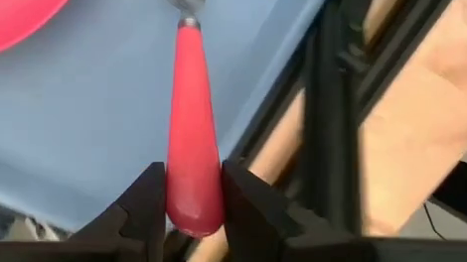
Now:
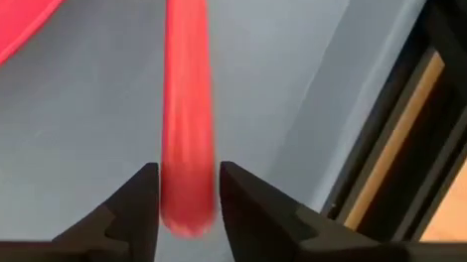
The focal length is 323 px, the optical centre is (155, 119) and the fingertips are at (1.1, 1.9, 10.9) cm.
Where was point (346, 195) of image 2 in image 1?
[252, 145]
